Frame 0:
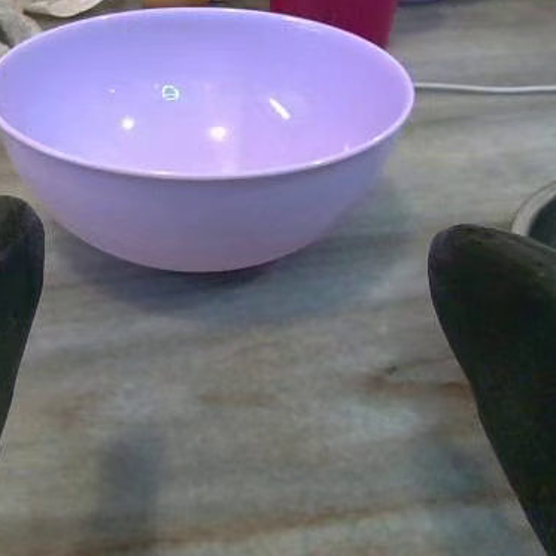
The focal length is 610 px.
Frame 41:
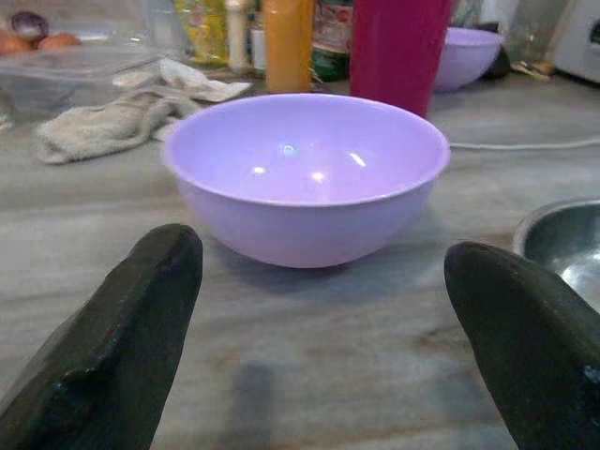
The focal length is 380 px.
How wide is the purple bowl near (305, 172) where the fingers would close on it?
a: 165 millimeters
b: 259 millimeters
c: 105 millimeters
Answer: c
